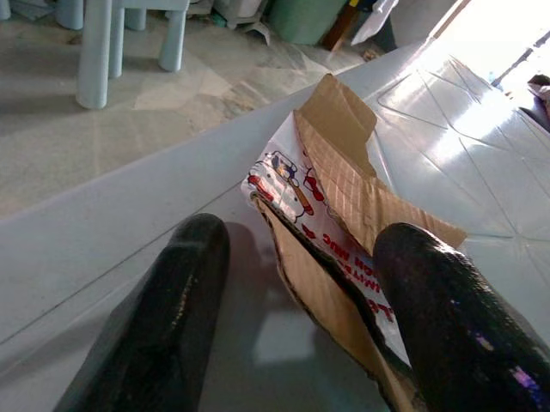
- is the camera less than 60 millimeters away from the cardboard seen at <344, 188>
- no
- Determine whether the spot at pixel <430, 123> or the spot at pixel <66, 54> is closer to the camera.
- the spot at pixel <430, 123>
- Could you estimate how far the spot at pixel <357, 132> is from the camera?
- about 174 millimeters
